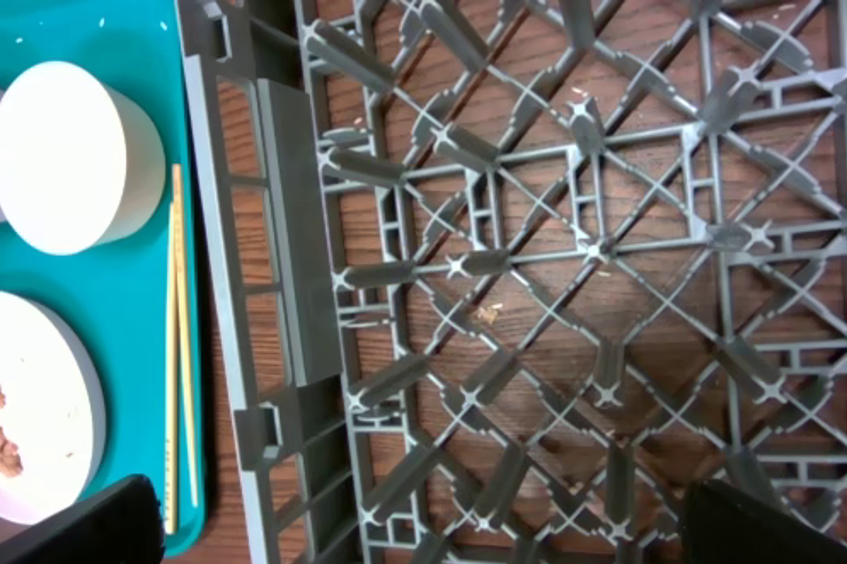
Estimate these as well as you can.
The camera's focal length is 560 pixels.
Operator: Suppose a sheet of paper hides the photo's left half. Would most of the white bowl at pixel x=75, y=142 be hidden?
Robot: Yes.
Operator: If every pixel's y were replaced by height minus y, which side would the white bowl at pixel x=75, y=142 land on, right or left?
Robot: Left.
